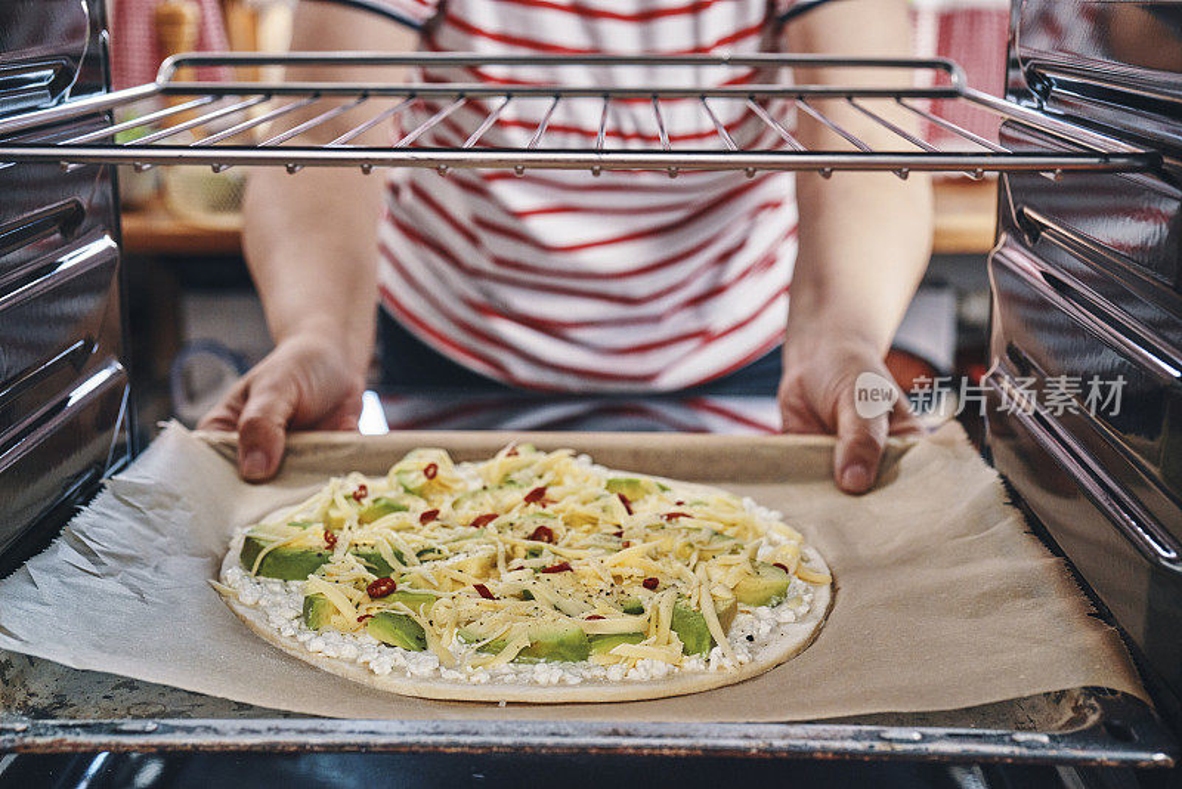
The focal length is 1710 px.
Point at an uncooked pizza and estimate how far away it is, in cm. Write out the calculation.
Pixel: (526, 582)
Edges: (225, 569), (828, 591)
Apparent size = √((828 - 225)² + (591 - 569)²) = 603 px
Real size ≈ 26.5 cm
Distance = focal length × real size / apparent size = 1710 × 26.5 / 603 = 75.1 cm
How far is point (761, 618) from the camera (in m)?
0.740
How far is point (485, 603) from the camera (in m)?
0.721
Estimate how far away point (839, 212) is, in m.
1.019
